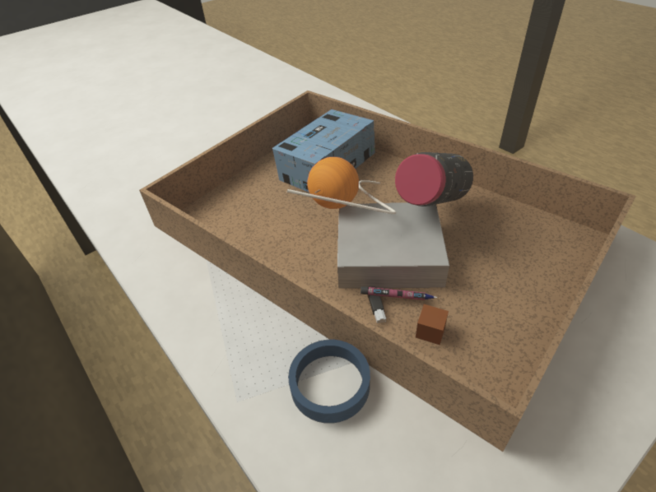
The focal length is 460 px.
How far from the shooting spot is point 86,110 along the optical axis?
1.069 m

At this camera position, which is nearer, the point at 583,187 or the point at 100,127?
the point at 583,187

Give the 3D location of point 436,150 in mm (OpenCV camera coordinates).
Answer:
(188, -166, 790)

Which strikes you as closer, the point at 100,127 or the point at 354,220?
the point at 354,220

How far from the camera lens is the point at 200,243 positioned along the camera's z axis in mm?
668

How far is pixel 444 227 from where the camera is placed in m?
0.709

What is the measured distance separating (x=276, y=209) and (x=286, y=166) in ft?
0.259

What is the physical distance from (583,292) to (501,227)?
0.206 m

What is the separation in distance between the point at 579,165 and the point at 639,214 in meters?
0.412

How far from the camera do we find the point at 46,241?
2.162 metres

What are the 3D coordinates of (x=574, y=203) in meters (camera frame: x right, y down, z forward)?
(0.371, -0.064, 0.685)

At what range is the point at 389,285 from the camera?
0.623m

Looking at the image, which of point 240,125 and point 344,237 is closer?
point 344,237

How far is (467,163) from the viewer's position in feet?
2.209

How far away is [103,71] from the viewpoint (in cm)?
122.7

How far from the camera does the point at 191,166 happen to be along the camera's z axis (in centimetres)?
75.4

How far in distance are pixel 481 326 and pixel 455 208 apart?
232mm
